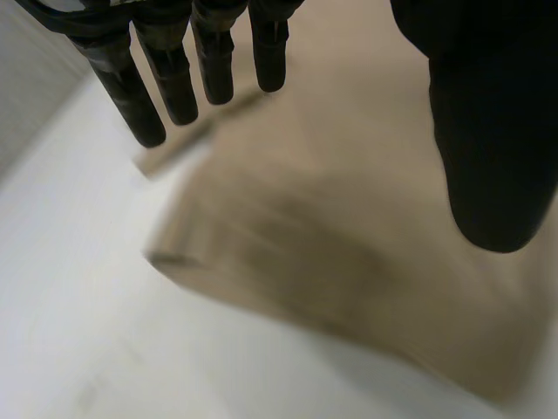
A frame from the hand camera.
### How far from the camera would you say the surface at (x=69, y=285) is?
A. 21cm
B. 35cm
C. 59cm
B

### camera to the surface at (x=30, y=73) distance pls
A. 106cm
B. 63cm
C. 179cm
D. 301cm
B

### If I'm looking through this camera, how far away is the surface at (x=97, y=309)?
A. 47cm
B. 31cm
B

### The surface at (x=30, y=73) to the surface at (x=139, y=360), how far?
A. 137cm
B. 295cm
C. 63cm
C

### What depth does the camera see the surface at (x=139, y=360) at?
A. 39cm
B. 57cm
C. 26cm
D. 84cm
C

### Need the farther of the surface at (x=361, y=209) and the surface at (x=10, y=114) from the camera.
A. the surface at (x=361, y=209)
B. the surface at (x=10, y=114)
B

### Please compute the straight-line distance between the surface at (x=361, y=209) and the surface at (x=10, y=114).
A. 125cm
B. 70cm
B

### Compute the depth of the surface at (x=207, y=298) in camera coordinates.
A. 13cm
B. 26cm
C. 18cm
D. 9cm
B

